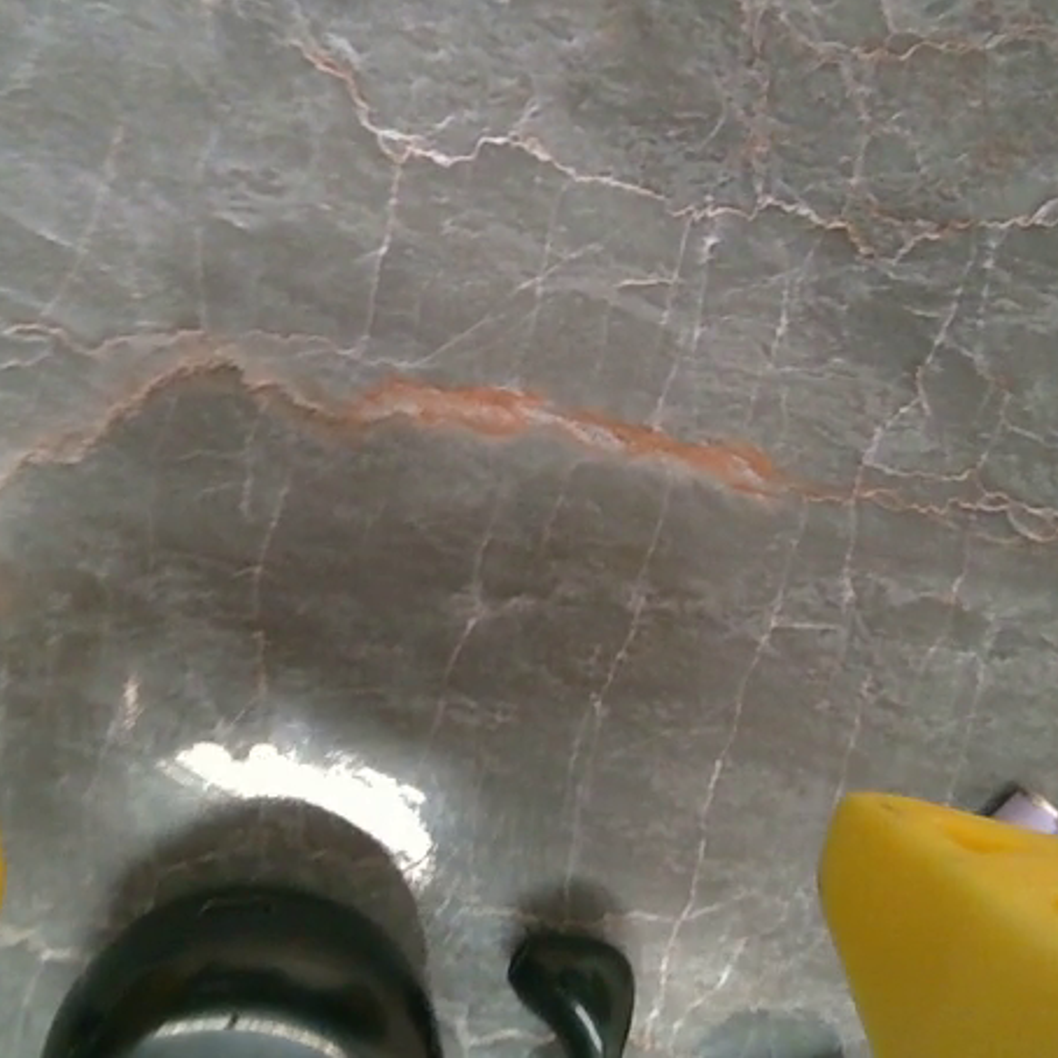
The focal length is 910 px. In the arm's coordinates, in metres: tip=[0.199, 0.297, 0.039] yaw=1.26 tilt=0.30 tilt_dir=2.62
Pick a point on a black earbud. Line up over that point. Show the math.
Black earbud: at (574, 991)
Spot straight below the gripper: (398, 734)
Gap right in the picture ~ 0.022 m
Gap up in the picture ~ -0.032 m
Picture right, in the arm's axes = (cos(yaw), sin(yaw)) = (cos(1.26), sin(1.26)) = (0.306, 0.952)
Picture up, in the arm's axes = (-sin(yaw), cos(yaw)) = (-0.952, 0.306)
Move = gap right * picture right + gap up * picture up = 0.022 * (0.306, 0.952) + (-0.032) * (-0.952, 0.306) = (0.037, 0.011) m
Target = tip + move = (0.199, 0.297) + (0.037, 0.011) = (0.236, 0.308) m
Length of the move = sqrt(0.037**2 + 0.011**2) = 0.039 m
Lined up before moving (within 0.02 m)? 0.039 >= 0.02, so no
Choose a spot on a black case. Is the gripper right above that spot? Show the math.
Black case: at (248, 975)
Spot straight below the gripper: (398, 734)
Gap right in the picture ~ -0.019 m
Gap up in the picture ~ -0.022 m
Picture right, in the arm's axes = (cos(yaw), sin(yaw)) = (cos(1.26), sin(1.26)) = (0.306, 0.952)
Picture up, in the arm's axes = (-sin(yaw), cos(yaw)) = (-0.952, 0.306)
Move = gap right * picture right + gap up * picture up = -0.019 * (0.306, 0.952) + (-0.022) * (-0.952, 0.306) = (0.015, -0.025) m
Target = tip + move = (0.199, 0.297) + (0.015, -0.025) = (0.214, 0.272) m
Length of the move = sqrt(0.015**2 + (-0.025)**2) = 0.029 m
Lined up (within 0.02 m)? 0.029 >= 0.02, so no
